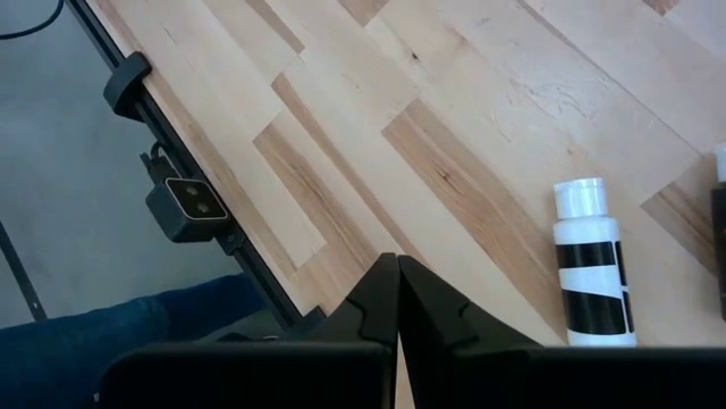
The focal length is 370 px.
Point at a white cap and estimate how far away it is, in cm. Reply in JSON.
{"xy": [581, 198], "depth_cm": 20.9}
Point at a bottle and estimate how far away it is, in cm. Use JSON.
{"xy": [593, 283], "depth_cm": 20.1}
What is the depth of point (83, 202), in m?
1.553
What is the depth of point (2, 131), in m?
1.750
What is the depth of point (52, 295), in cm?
158.7
